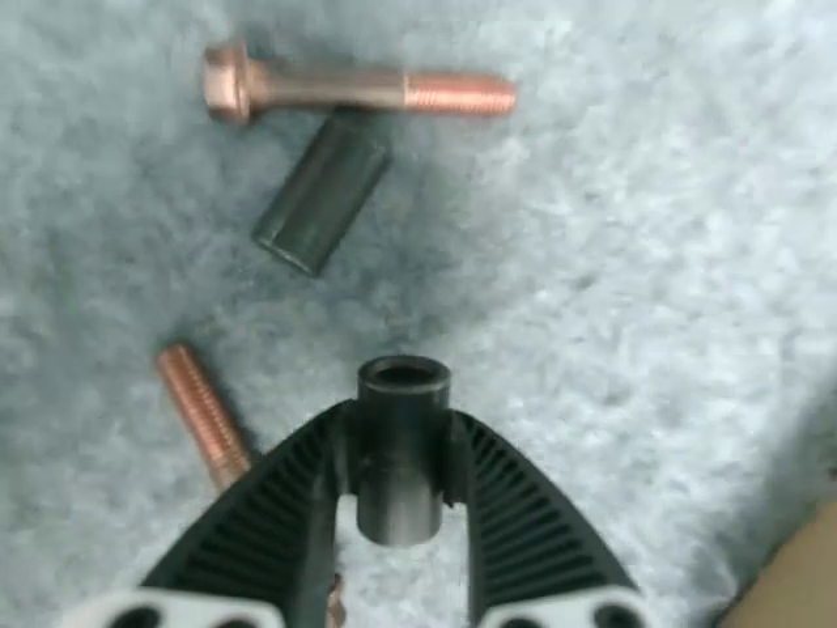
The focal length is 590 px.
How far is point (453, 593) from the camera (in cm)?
14.9
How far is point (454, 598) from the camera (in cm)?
14.9
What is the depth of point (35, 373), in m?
0.130
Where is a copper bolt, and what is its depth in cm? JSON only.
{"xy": [242, 85], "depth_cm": 12.9}
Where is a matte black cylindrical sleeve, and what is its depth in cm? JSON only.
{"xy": [311, 212], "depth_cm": 13.2}
